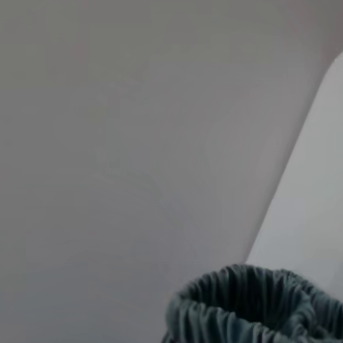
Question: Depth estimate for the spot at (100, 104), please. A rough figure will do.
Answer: 37 cm

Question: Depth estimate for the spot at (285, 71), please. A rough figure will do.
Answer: 41 cm

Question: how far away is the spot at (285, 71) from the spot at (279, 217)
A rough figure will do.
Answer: 10 cm

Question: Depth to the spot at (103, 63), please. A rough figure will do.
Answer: 37 cm

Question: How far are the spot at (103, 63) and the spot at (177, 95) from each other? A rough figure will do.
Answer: 5 cm

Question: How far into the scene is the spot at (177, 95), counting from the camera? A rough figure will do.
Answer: 39 cm

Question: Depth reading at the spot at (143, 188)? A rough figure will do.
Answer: 39 cm

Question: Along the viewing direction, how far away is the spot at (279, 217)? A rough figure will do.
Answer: 40 cm

